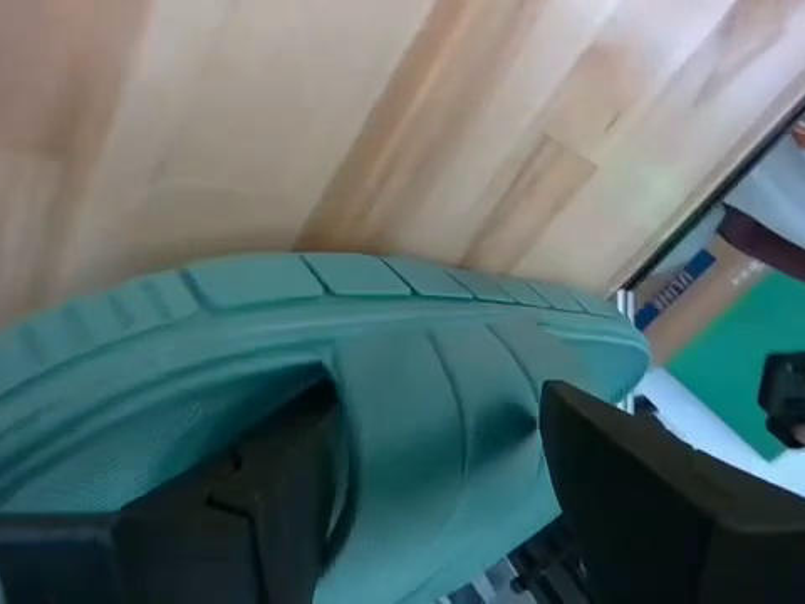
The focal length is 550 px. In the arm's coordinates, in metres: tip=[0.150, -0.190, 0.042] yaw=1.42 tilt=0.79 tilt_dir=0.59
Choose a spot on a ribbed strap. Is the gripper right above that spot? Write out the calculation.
Ribbed strap: at (421, 420)
Spot straight below the gripper: (444, 401)
Offset right in the picture ≈ -0.008 m
Offset up in the picture ≈ 0.005 m (as if seen from straight overhead; perspective puts the point's pixel below the landing spot)
Picture right, in the arm's axes = (cos(yaw), sin(yaw)) = (cos(1.42), sin(1.42)) = (0.150, 0.989)
Picture up, in the arm's axes = (-sin(yaw), cos(yaw)) = (-0.989, 0.150)
Move = offset right × picture right + offset up × picture up = -0.008 × (0.150, 0.989) + 0.005 × (-0.989, 0.150) = (-0.006, -0.007) m
New position = tip + move = (0.150, -0.190) + (-0.006, -0.007) = (0.144, -0.197) m
Length of the move = √((-0.006)² + (-0.007)²) = 0.009 m
Lined up (within 0.02 m)? 0.009 < 0.02, so yes
